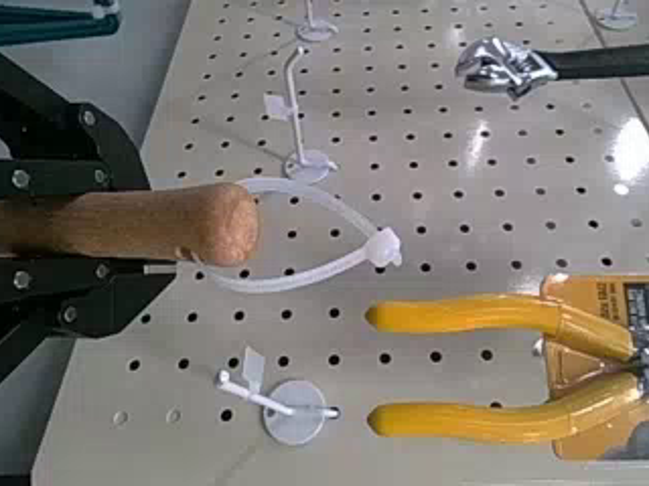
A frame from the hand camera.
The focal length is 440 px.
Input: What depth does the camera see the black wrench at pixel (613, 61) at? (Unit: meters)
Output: 0.234 m, roughly.
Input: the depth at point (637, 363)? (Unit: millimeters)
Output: That's 151 mm.
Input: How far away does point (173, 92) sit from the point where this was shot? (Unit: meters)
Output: That's 0.392 m.
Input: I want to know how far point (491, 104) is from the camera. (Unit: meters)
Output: Maybe 0.349 m.
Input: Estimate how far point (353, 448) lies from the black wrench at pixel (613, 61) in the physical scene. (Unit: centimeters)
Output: 25.5 cm or so.
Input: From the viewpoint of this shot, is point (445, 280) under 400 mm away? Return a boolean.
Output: True
